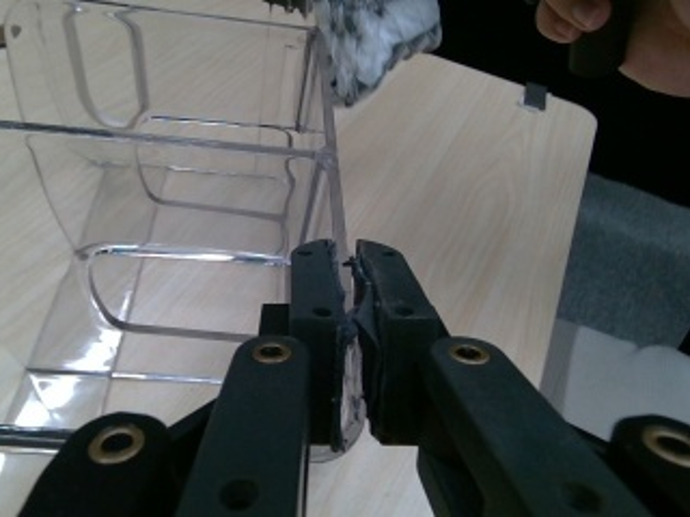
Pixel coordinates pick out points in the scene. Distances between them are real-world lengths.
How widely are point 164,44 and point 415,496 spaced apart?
231mm

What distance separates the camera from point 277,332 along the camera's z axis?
8.6cm

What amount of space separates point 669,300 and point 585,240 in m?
0.236

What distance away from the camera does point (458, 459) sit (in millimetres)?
68

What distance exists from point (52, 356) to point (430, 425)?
213 mm

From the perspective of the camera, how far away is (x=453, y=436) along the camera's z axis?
64 mm

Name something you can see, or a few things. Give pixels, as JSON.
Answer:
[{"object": "clear wall", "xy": [171, 203]}]

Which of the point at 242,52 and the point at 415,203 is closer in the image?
the point at 242,52

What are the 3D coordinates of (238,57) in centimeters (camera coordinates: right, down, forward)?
(-4.8, -9.1, 20.6)

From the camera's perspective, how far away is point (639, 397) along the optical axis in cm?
35.4

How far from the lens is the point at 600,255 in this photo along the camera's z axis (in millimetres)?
1282

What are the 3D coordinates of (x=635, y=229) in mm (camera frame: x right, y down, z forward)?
(804, -81, 1373)

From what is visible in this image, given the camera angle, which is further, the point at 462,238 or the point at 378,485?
the point at 462,238

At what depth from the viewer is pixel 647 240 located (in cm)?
134.9

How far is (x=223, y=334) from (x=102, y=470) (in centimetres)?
20.2

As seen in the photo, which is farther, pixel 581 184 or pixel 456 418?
pixel 581 184

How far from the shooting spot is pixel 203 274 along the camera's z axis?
0.269 meters

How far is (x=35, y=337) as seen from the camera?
21.7 cm
